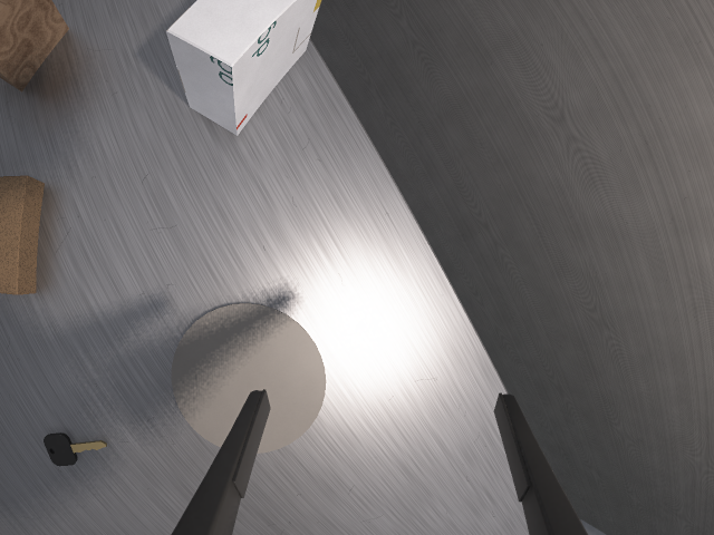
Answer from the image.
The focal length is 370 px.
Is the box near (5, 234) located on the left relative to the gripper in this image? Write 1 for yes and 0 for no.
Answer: 1
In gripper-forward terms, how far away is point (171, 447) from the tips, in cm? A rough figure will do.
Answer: 4 cm
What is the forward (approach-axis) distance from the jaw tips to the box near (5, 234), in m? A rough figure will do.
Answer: 0.05 m
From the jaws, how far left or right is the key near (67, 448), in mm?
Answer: left 205 mm
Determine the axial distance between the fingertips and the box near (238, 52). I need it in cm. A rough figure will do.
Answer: 8 cm
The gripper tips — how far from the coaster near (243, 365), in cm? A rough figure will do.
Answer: 13 cm
